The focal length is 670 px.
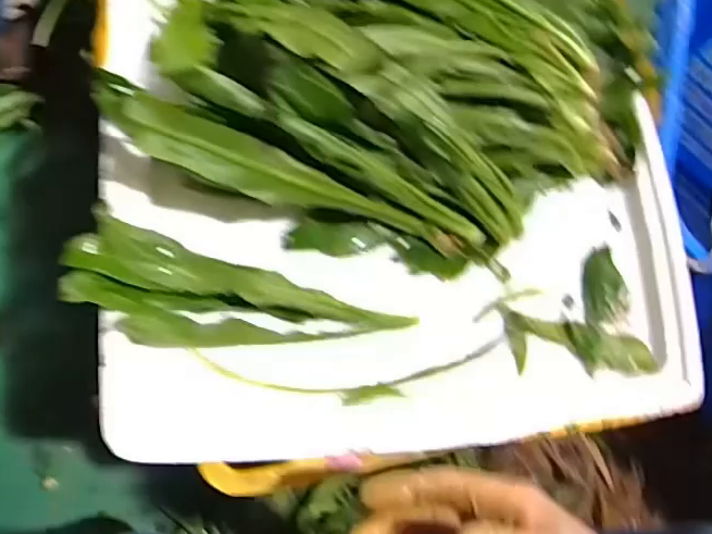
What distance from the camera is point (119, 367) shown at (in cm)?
36.1

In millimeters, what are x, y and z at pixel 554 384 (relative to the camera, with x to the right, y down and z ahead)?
(150, 83, 474)

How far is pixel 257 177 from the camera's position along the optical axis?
14.94 inches

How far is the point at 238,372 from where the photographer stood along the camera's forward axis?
0.398 m

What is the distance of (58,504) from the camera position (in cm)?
63.4

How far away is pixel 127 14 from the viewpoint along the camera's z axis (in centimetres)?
42.1

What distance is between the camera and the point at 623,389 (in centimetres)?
48.0

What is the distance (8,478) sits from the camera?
62.1 centimetres

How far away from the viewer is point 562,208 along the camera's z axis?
1.719 ft

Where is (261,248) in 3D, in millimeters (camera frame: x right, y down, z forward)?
(-62, -12, 435)

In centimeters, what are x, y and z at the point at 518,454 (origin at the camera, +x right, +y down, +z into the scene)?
(19.0, 20.2, 71.4)

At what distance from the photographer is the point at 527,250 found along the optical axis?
50.0cm
